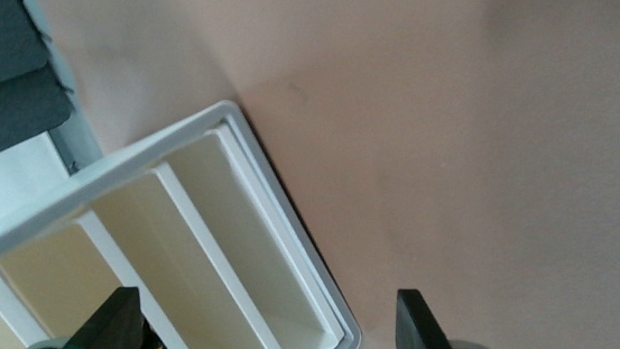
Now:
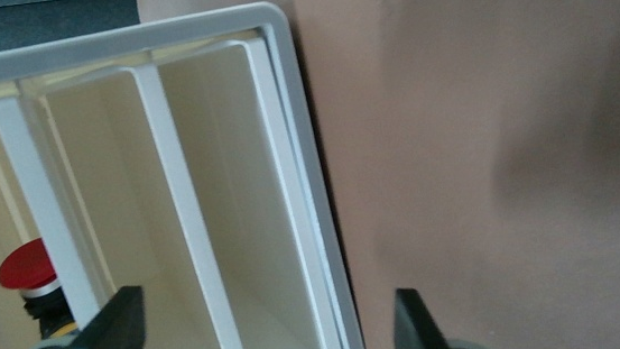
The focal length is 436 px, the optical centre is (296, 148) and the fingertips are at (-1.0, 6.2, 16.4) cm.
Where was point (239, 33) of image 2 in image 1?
[211, 125]
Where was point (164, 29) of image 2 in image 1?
[168, 138]
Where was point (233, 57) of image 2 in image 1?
[211, 141]
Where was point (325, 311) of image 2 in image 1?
[317, 293]
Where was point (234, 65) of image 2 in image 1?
[212, 146]
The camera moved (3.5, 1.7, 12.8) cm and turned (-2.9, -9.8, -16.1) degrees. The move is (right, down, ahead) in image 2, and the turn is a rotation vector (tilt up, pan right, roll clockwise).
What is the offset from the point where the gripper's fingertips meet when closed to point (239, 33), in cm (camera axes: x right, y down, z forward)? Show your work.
Same point in image 1: (211, 125)
Lens distortion: small
With the camera's turn undone = (211, 125) rotated by (2.9, 9.8, 16.1) degrees = (298, 91)
Disparity in x = 298 - 239 = 59 px
Pixels from centre = 298 - 296 = 2 px
Depth = (focal length * move right - pixels from centre * move ahead) / disparity = (436 * 3.5 - 2 * 12.8) / 59 = (1526 - 25.6) / 59 = 1500.4 / 59 = 25.4 cm
Right of the camera = (x - centre x) * depth / focal length = (239 - 296) * 25.4 / 436 = -3.3 cm
Down from the camera = (y - centre y) * depth / focal length = (33 - 148) * 25.4 / 436 = -6.7 cm
From the fingertips = (right, down, depth) - fingertips = (-3.3, -6.7, 25.4) - (-1.0, 6.2, 16.4) = (-2.3, -12.9, 9.0) cm
Between the fingers? no
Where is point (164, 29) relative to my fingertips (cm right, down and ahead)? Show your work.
Same point in image 1: (168, 138)
Lens distortion: small
With the camera's turn undone = (168, 138) rotated by (2.9, 9.8, 16.1) degrees = (255, 93)
Disparity in x = 255 - 164 = 91 px
Pixels from centre = 255 - 296 = -41 px
Depth = (focal length * move right - pixels from centre * move ahead) / disparity = (436 * 3.5 - (-41) * 12.8) / 91 = (1526 - (-524.8)) / 91 = 2050.8 / 91 = 22.5 cm
Right of the camera = (x - centre x) * depth / focal length = (164 - 296) * 22.5 / 436 = -6.8 cm
Down from the camera = (y - centre y) * depth / focal length = (29 - 148) * 22.5 / 436 = -6.1 cm
From the fingertips = (right, down, depth) - fingertips = (-6.8, -6.1, 22.5) - (-1.0, 6.2, 16.4) = (-5.8, -12.3, 6.1) cm
Between the fingers? no
